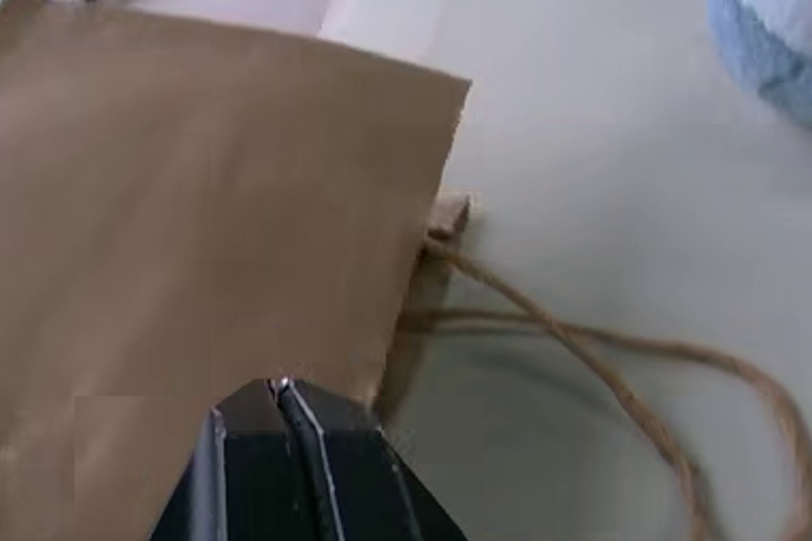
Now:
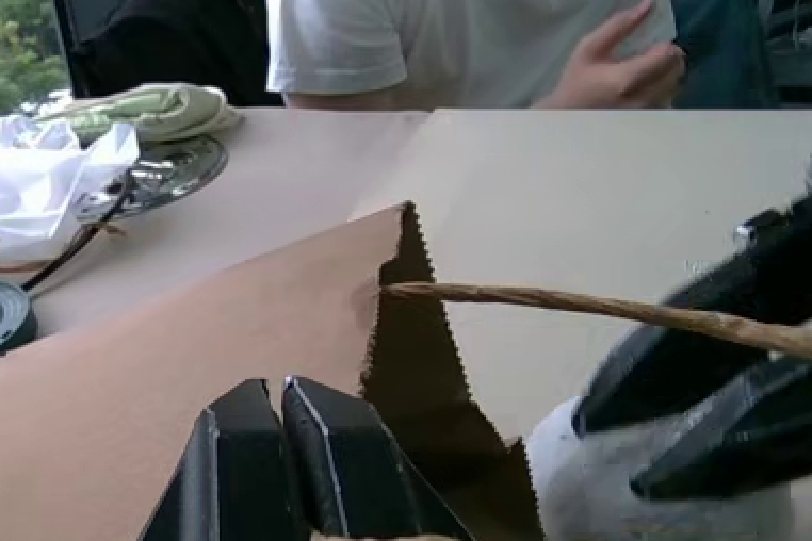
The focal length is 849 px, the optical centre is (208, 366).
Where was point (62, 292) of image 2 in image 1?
hidden
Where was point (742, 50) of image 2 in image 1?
out of view
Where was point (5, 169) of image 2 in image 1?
out of view
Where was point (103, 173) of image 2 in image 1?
out of view
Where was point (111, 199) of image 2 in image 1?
out of view
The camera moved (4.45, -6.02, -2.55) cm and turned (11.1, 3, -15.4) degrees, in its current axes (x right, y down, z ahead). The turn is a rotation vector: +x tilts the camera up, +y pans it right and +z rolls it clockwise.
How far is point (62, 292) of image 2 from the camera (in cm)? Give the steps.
Same point in image 1: hidden, so can't triangulate
Depth ≈ 51.2 cm
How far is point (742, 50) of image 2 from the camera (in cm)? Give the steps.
Same point in image 1: out of view, so can't triangulate
Depth ≈ 106.4 cm
